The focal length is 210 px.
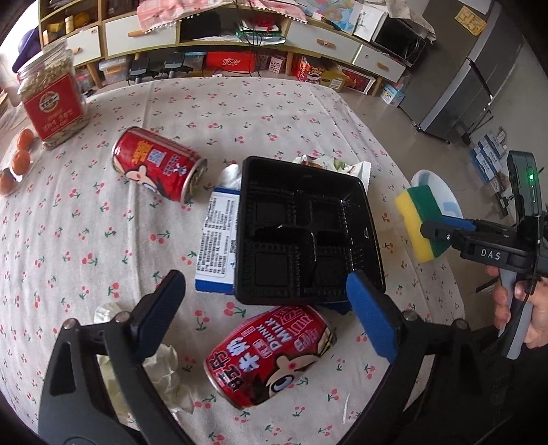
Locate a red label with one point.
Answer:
(51, 99)

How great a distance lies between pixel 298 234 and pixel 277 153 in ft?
0.43

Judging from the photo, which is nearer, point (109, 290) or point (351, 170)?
point (109, 290)

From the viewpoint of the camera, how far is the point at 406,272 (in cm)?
20.9

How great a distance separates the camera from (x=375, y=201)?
0.25 metres

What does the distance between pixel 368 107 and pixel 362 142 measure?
1118 mm

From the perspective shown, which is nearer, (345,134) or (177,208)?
(177,208)

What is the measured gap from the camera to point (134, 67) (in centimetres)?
66.7

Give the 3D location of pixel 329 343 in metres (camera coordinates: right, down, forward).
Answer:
(0.045, 0.089, 0.122)

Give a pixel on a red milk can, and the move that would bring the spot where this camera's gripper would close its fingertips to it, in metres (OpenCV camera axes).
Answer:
(270, 356), offset (0.003, 0.050, -0.024)

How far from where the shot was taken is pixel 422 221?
18.3 cm

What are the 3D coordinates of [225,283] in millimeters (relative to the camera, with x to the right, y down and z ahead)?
(-29, 50, 147)

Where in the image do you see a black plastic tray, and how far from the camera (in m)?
(308,239), 0.155 m

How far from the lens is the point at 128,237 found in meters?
0.16

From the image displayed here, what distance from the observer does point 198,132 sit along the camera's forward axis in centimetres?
24.2

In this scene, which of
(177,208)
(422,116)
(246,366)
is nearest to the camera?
(246,366)

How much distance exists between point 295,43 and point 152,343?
125.0cm

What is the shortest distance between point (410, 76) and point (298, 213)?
1.81 m

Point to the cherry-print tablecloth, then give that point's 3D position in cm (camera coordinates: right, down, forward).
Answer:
(239, 113), at (-3.7, -14.6, 27.6)

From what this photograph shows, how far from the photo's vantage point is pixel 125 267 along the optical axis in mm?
148

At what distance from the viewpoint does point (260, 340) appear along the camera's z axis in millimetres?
115
